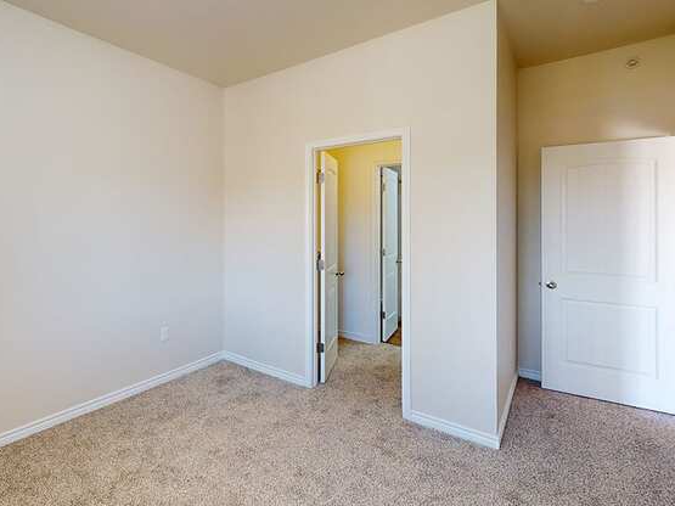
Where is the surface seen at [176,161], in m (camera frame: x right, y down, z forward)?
(-1.43, -0.82, 3.24)

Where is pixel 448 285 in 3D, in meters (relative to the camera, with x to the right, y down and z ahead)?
(0.73, 0.21, 2.42)

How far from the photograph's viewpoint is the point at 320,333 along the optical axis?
3201 millimetres

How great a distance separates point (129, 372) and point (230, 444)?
1.23m

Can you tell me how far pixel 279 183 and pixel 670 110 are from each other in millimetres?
3059

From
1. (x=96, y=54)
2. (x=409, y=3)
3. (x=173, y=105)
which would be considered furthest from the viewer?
(x=173, y=105)

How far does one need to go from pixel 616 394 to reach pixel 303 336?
2.48 metres

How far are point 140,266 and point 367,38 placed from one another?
252 cm

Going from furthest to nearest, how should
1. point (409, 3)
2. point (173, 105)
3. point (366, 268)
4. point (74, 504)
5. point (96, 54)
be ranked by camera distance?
point (366, 268) → point (173, 105) → point (96, 54) → point (409, 3) → point (74, 504)

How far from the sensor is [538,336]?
3274 mm

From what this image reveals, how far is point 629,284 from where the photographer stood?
277cm

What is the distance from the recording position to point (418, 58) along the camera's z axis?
249cm

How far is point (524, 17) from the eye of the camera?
94.2 inches

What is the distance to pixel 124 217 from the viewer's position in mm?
2869

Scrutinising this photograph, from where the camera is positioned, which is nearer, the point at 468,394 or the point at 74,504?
the point at 74,504

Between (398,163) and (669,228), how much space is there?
2.39 meters

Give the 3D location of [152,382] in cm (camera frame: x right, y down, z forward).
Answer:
(-157, 110, 309)

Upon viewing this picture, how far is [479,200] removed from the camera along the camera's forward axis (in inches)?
89.8

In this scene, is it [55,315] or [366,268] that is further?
[366,268]

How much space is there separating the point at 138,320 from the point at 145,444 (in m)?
1.06

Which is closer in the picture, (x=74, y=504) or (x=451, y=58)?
(x=74, y=504)

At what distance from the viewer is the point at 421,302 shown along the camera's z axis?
253 cm

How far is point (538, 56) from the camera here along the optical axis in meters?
2.99
